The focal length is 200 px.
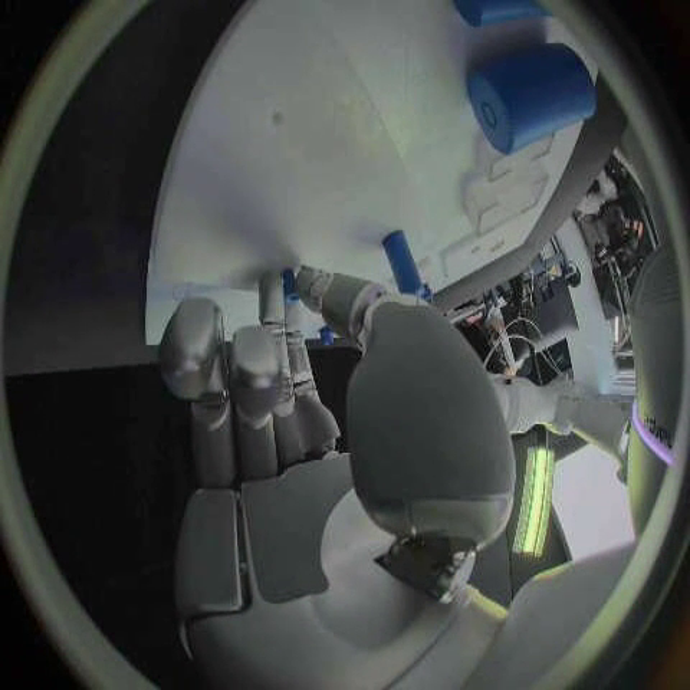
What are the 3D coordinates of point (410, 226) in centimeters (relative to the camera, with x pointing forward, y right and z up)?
(12.7, 5.3, 7.0)

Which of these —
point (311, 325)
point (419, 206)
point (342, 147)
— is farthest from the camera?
point (311, 325)

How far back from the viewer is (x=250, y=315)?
0.167 metres

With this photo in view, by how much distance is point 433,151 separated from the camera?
0.075 m

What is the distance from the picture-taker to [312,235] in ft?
0.335

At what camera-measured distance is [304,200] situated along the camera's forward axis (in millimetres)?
80

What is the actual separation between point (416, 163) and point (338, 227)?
53 millimetres

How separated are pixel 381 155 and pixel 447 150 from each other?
41 mm

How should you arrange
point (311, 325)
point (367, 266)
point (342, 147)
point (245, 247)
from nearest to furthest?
point (342, 147), point (245, 247), point (367, 266), point (311, 325)

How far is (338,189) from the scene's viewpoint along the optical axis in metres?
0.082

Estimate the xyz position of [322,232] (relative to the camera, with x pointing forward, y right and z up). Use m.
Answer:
(0.103, -0.009, 0.051)

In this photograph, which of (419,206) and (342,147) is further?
(419,206)

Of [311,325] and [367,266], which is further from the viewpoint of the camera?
[311,325]

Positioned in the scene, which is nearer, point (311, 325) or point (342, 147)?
point (342, 147)

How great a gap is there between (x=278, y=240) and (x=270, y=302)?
0.030 meters

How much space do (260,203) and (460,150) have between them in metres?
0.110

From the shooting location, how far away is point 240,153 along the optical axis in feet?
0.166

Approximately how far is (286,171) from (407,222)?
0.091 meters

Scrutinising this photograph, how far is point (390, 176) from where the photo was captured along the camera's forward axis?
0.280 feet

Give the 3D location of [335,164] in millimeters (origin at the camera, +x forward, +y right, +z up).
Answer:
(70, -1, 62)

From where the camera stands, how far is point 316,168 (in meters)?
0.069

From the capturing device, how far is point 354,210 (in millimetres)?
97
